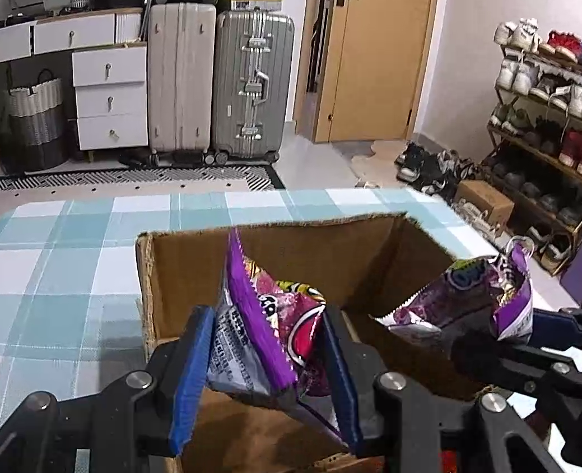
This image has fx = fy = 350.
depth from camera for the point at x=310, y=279 11.2 inches.
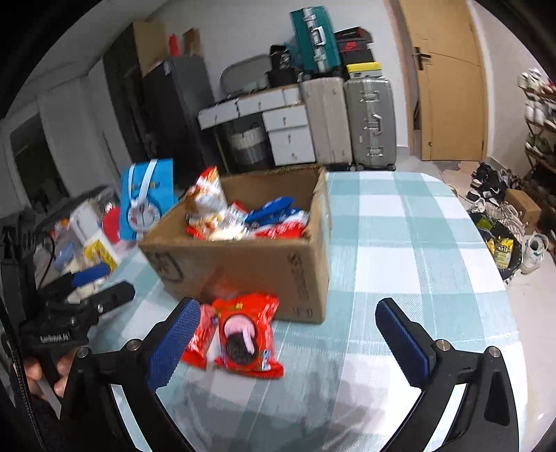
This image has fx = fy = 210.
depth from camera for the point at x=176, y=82 55.9 inches.
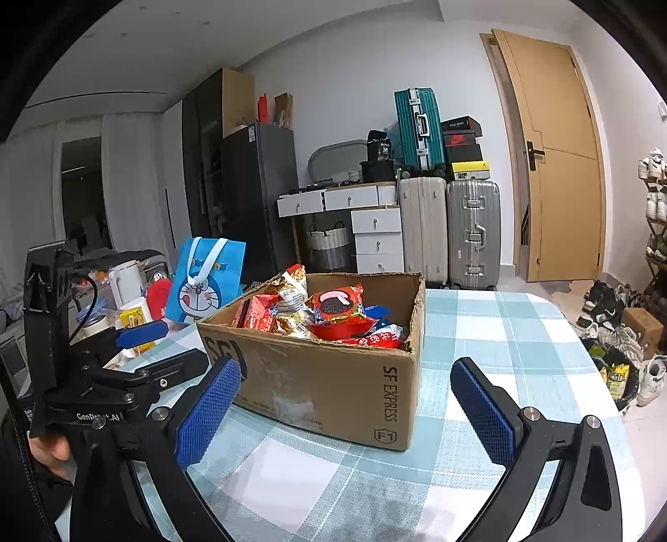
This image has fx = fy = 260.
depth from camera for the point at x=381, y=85 68.6 inches.
